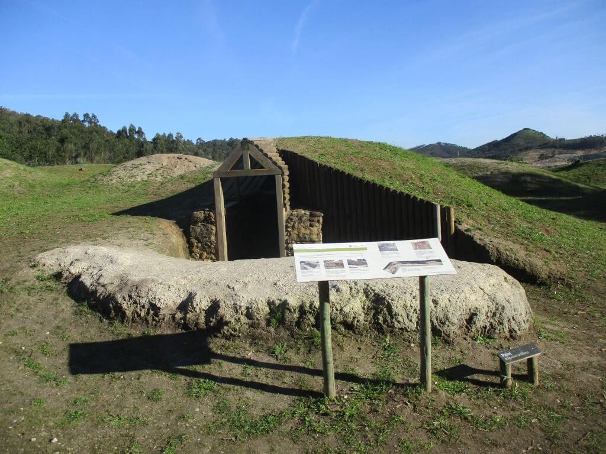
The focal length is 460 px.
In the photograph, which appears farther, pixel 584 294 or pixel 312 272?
pixel 584 294

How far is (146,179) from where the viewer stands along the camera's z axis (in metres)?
20.3

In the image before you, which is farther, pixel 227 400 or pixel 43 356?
pixel 43 356

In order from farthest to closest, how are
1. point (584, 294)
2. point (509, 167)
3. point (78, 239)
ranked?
point (509, 167), point (78, 239), point (584, 294)

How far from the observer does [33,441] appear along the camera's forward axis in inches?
146

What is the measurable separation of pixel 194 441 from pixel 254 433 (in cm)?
49

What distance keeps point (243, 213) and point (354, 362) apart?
9.76m

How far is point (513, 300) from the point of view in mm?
5477

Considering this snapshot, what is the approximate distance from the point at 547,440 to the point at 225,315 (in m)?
3.35

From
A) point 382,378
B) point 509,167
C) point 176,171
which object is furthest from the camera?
point 509,167

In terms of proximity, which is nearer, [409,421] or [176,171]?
[409,421]

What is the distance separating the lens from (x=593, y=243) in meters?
10.2

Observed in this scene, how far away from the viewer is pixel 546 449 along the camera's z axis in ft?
11.7

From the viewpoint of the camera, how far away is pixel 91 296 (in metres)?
6.07

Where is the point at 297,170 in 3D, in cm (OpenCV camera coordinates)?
(-15, -151, 1227)

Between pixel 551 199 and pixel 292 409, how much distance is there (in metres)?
19.6

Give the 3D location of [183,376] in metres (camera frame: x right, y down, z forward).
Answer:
(-1.23, 1.55, 4.72)

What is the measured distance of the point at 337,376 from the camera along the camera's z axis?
4641 millimetres

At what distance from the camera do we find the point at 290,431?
3848 mm

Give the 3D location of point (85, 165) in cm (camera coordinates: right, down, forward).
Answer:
(-1432, -403, 3017)

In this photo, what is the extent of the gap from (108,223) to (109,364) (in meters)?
7.17

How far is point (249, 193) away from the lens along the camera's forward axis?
1552 centimetres

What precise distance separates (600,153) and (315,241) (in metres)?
59.4
